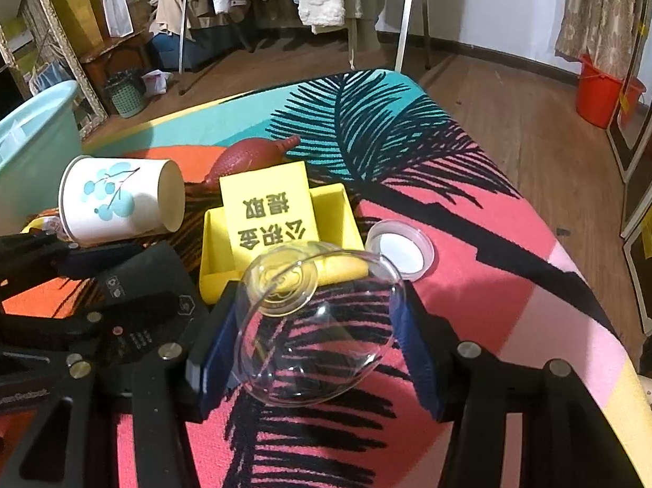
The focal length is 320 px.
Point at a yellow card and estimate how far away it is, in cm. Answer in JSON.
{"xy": [268, 211], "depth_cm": 17.6}
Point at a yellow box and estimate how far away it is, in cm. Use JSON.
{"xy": [333, 213], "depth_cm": 21.3}
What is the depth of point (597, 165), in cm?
93.8
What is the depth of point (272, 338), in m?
0.116
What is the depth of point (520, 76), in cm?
147.9
